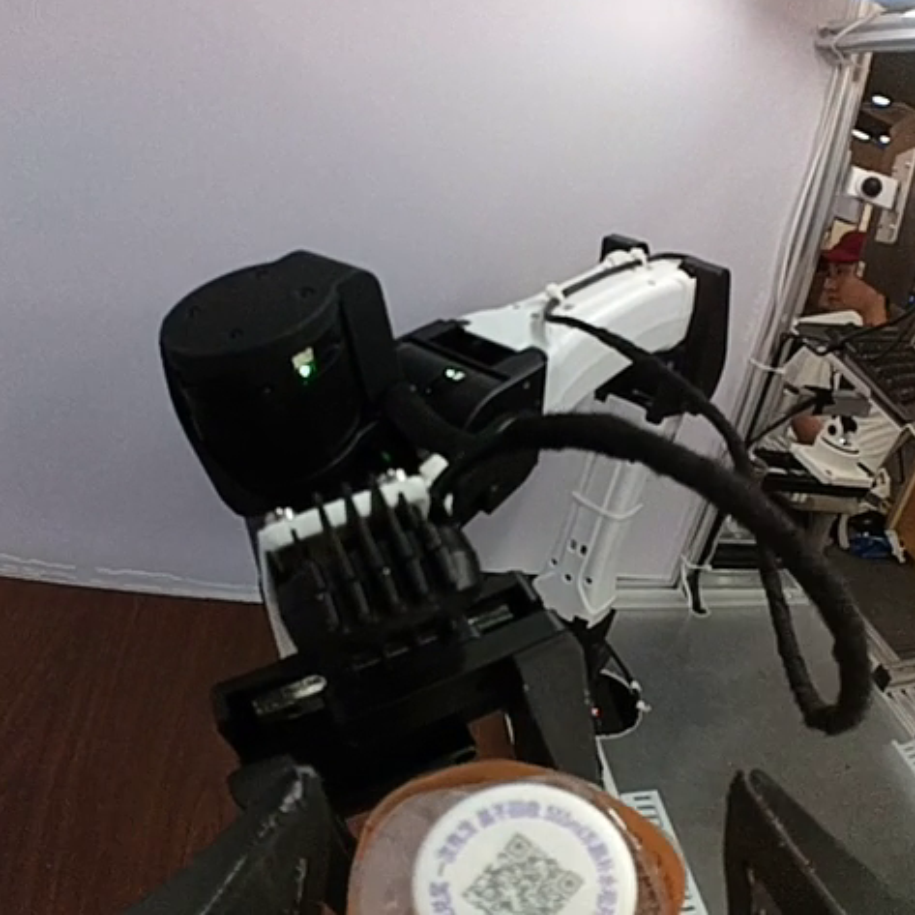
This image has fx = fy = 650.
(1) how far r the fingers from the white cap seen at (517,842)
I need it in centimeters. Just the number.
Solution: 2.7
